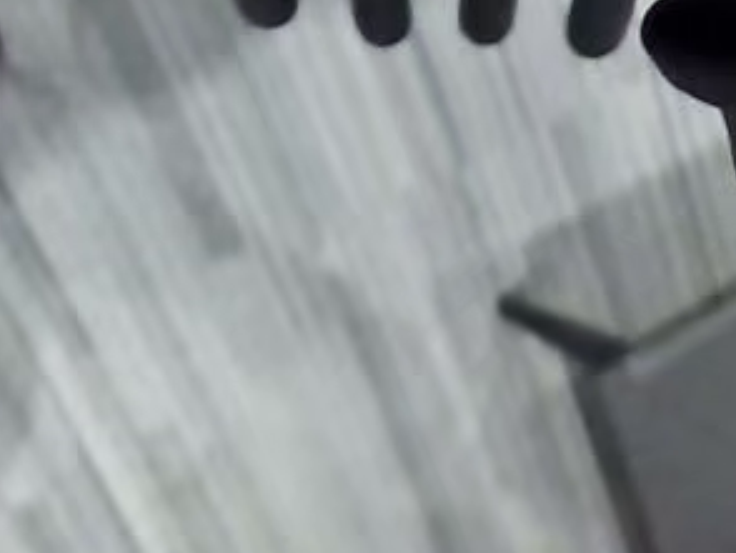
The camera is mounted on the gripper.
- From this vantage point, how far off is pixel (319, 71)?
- ~61.4 centimeters.
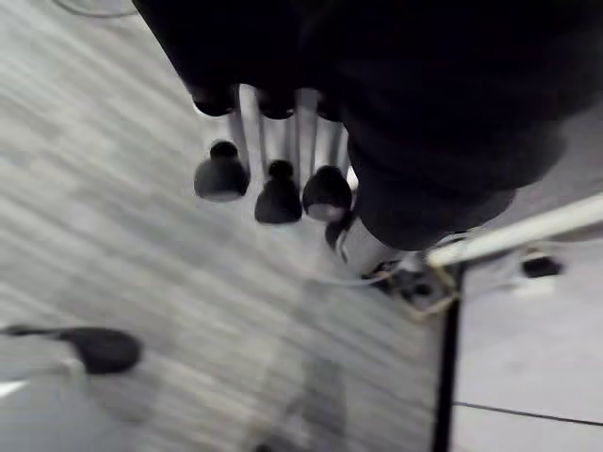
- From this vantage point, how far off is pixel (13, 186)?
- ~48.0 centimeters.
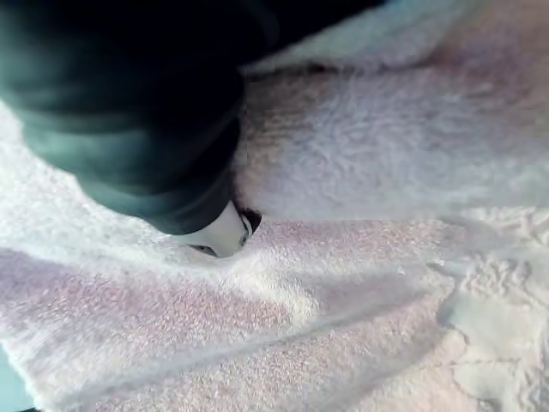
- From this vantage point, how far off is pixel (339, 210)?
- ~10.9 centimeters.
